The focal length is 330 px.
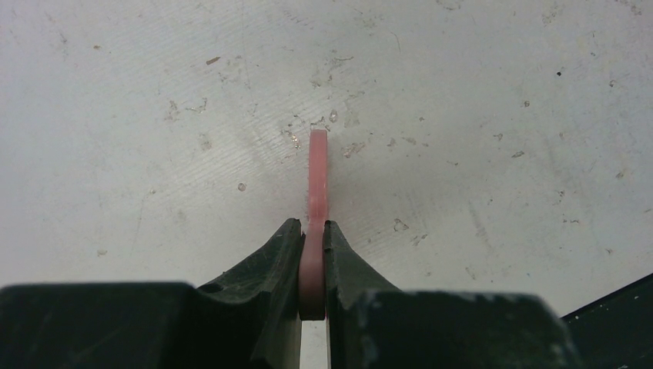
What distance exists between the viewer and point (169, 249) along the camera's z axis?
0.293m

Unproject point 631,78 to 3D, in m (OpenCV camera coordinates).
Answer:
(0.271, -0.097, 0.291)

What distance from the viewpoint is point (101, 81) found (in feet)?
0.919

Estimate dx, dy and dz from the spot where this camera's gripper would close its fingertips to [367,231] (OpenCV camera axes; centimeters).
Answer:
(4.3, 2.1, 14.7)

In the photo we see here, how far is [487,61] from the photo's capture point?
28.7cm

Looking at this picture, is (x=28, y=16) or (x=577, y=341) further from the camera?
(x=577, y=341)

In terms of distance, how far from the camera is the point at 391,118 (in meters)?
0.289

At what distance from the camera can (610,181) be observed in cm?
29.8

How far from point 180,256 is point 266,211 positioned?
0.086 metres

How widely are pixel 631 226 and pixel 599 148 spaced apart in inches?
3.10

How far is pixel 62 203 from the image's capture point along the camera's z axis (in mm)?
287

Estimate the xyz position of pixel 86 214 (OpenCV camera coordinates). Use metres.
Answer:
(-0.208, 0.023, 0.288)

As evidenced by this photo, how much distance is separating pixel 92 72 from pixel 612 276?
49.7 cm

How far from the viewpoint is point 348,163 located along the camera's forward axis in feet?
0.955

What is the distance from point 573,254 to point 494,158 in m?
0.117

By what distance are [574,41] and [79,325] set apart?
380 millimetres

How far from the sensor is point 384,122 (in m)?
0.289

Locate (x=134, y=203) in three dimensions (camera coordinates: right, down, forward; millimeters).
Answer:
(-166, 13, 289)

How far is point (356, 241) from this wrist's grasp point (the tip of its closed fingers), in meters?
0.154

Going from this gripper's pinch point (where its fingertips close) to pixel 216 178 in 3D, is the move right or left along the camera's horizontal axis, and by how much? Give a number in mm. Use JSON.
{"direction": "left", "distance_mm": 88}

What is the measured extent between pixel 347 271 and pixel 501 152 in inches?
10.24

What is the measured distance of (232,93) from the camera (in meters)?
0.284

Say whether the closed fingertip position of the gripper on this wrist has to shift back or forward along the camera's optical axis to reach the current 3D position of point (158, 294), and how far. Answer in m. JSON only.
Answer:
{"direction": "back", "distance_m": 0.115}

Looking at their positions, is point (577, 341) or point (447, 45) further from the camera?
point (577, 341)
